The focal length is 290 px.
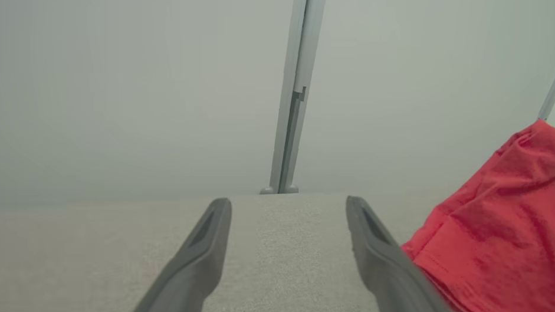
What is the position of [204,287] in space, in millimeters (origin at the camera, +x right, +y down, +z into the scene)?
(-20, 36, 75)

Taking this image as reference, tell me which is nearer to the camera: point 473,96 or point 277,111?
point 277,111

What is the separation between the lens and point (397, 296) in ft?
0.212

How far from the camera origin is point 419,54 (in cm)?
77.0

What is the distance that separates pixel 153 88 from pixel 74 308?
45.8 cm

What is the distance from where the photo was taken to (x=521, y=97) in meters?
0.945

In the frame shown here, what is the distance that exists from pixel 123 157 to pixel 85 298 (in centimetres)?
43.2

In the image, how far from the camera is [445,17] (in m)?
0.754

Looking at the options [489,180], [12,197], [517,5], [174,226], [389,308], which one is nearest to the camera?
[389,308]

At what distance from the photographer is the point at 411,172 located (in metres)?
0.914

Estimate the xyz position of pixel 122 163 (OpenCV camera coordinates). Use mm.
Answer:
(-319, 17, 611)

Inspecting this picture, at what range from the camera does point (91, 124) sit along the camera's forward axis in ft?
1.865

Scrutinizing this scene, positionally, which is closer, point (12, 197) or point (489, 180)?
point (489, 180)

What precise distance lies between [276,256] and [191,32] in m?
0.473

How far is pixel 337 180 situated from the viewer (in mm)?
834

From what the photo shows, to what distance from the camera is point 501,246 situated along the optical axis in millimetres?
233

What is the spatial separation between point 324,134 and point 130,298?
620 mm

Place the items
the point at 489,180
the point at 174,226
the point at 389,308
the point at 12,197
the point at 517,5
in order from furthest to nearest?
the point at 517,5, the point at 12,197, the point at 174,226, the point at 489,180, the point at 389,308

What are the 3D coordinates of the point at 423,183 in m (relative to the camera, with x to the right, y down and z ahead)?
(0.497, 0.093, 0.941)

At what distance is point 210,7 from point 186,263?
0.599 metres

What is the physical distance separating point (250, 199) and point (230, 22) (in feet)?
1.232

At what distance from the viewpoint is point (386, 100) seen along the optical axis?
0.790 meters
